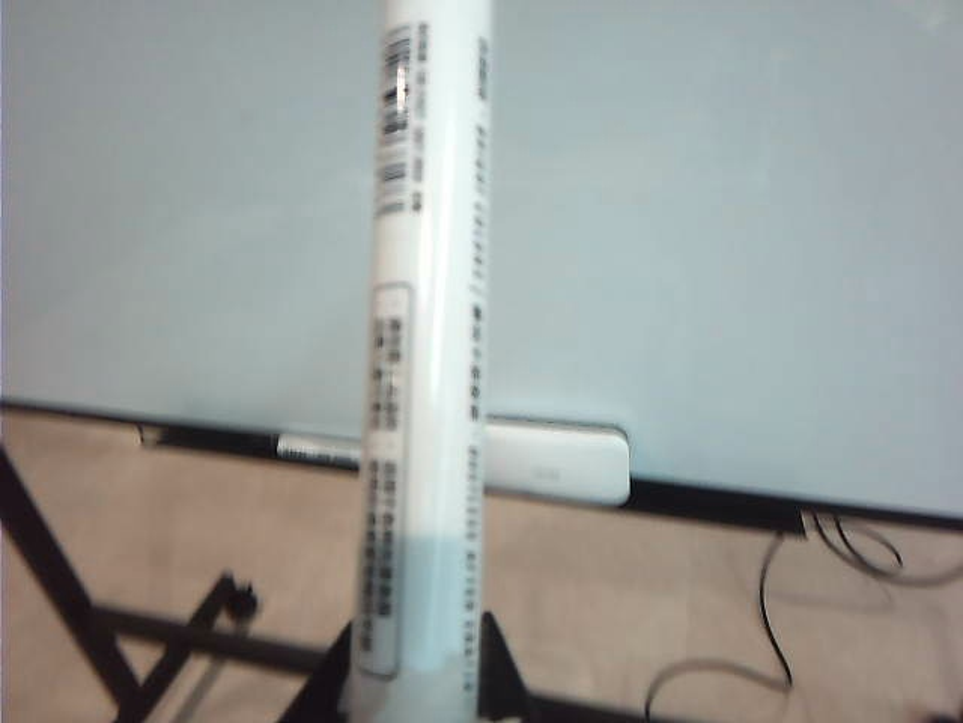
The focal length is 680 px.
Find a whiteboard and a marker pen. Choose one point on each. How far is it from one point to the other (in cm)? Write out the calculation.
Whiteboard: pixel (721, 225), depth ≈ 43.0 cm
Marker pen: pixel (429, 302), depth ≈ 7.6 cm
Gap across the image ≈ 17.0 cm
Depth gap = 43.0 - 7.6 = 35.4 cm
Distance = sqrt(gap across the image^2 + depth gap^2) = sqrt(17.0^2 + 35.4^2) = 39.3 cm
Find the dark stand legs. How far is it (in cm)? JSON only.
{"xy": [91, 631], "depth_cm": 98.7}
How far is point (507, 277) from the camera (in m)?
0.49
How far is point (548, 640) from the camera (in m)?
1.21
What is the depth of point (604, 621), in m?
1.23
